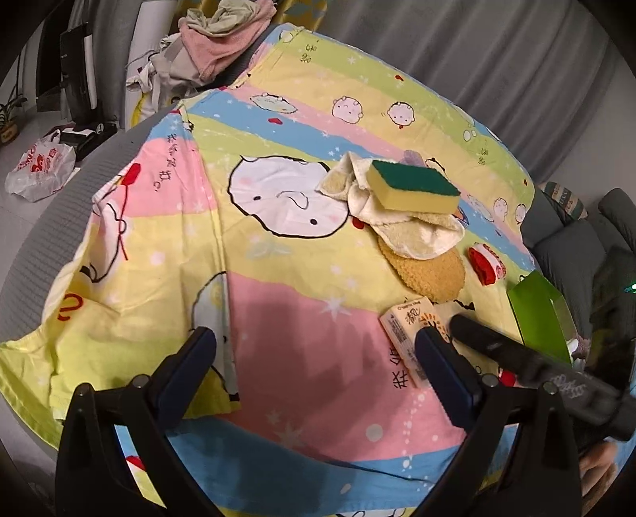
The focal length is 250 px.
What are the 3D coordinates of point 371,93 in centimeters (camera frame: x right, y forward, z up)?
(12.8, 48.5, 40.9)

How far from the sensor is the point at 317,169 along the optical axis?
0.312 metres

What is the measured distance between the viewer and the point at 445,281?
9.37 inches

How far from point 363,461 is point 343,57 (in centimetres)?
71.1

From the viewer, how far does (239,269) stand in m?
0.183

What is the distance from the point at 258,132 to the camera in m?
0.325

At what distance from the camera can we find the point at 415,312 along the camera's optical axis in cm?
19.0

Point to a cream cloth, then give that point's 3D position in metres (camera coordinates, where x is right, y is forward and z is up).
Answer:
[402, 223], at (0.093, 0.258, 0.042)

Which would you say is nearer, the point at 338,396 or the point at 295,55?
the point at 338,396

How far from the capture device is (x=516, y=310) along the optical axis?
30.8 cm

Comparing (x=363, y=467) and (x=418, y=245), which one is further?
(x=418, y=245)

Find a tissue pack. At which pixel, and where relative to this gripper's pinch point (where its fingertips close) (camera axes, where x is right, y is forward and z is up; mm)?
(410, 330), offset (73, 49, -21)

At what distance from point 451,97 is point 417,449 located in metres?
1.197

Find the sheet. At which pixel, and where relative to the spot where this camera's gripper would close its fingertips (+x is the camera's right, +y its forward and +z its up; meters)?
[278,302], offset (-0.030, 0.049, 0.003)

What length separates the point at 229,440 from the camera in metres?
0.090

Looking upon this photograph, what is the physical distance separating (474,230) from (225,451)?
52.9cm

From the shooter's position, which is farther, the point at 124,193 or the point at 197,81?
the point at 197,81

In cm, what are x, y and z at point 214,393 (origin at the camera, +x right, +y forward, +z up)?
(-5.3, 10.2, -6.7)

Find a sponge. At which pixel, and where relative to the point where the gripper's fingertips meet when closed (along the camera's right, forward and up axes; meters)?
[413, 185], offset (0.096, 0.093, 0.110)

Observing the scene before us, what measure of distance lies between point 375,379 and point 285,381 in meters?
0.069

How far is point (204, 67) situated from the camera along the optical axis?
0.360 meters
